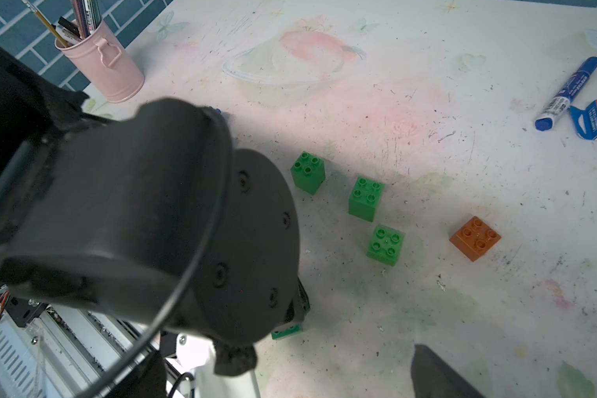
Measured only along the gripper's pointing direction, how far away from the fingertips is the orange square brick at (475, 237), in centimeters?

Approximately 17.7 centimeters.

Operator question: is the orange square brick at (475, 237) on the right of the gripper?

Yes.

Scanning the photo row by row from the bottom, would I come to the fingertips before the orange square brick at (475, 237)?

Yes.

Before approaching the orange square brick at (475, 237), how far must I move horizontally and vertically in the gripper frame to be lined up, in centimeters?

Right 20.3 centimeters, down 6.5 centimeters.

